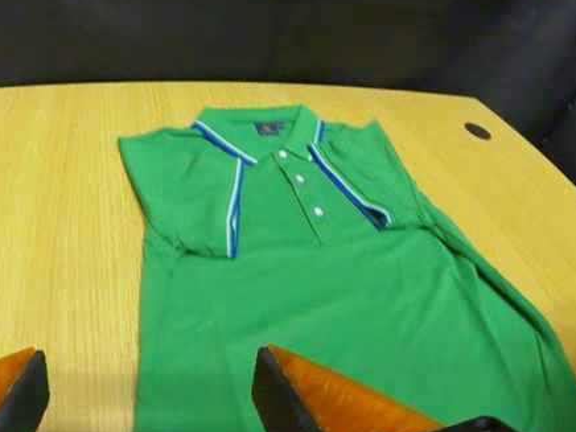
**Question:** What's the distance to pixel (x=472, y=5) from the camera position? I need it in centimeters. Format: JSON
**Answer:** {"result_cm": 61.6}

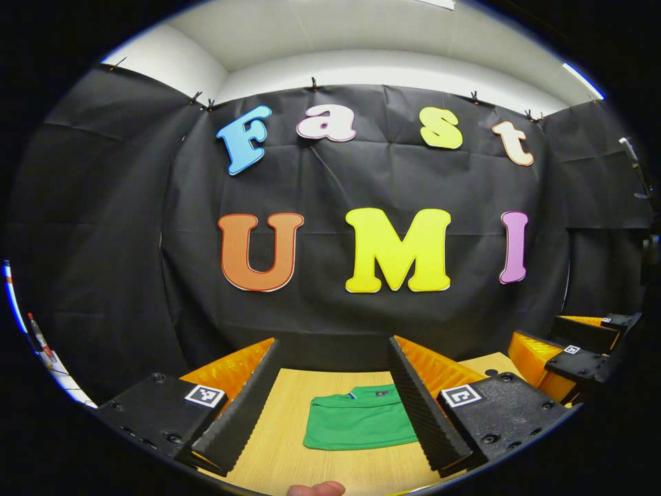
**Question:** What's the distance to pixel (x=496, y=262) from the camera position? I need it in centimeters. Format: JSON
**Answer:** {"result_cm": 57.7}

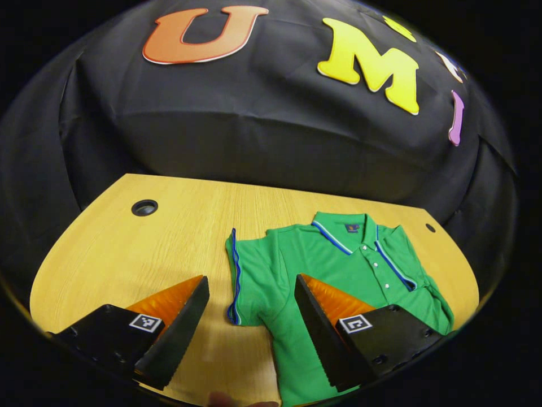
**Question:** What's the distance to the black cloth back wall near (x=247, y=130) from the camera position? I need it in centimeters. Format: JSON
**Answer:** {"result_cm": 35.2}

